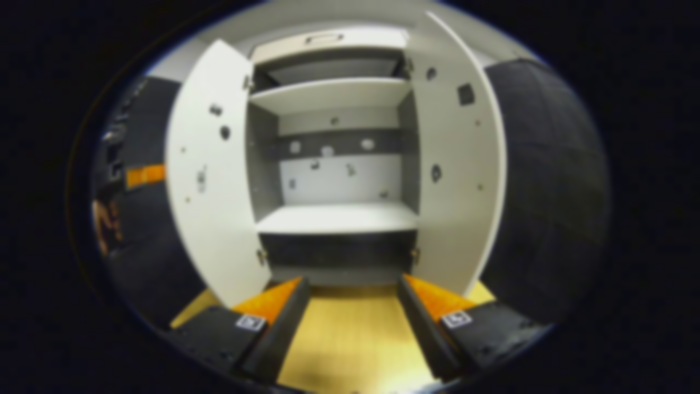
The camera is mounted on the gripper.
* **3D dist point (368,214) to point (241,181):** 373 mm.
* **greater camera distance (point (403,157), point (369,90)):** Point (403,157).
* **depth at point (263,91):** 445 mm.
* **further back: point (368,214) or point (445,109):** Point (368,214).
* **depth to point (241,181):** 389 mm.
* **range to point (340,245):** 669 mm.
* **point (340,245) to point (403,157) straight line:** 446 mm.
